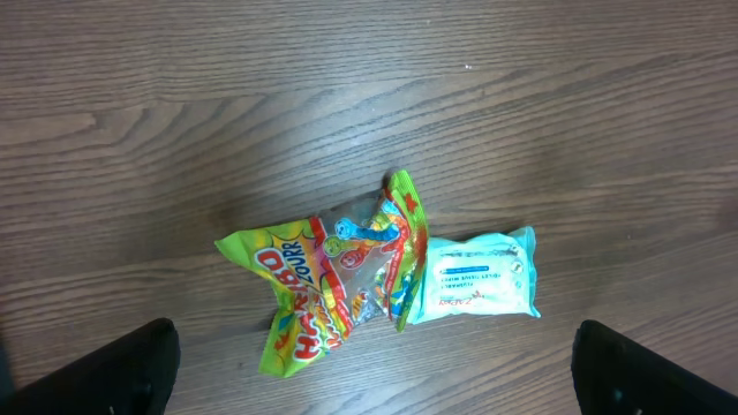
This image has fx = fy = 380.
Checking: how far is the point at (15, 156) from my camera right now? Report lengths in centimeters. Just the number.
28.1

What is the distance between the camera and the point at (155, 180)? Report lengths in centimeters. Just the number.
30.1

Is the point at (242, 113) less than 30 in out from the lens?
yes

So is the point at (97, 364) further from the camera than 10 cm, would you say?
no

